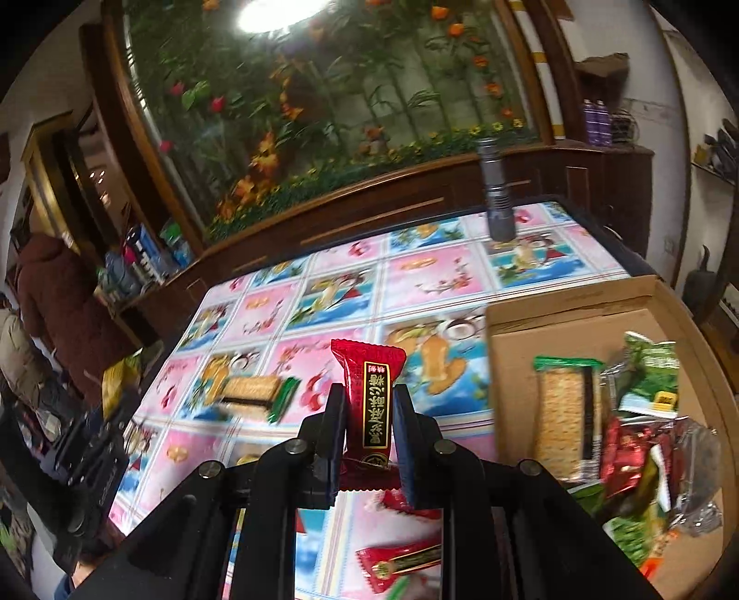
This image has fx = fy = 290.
The distance from the camera to the point at (360, 130) comes out to 1023 millimeters.
The distance from the camera to the point at (536, 206) comes out to 415 millimeters.
The distance from the camera to the point at (404, 188) comes out to 1082 millimeters.
The distance from the camera to the point at (365, 181) comes out to 1109 millimeters.
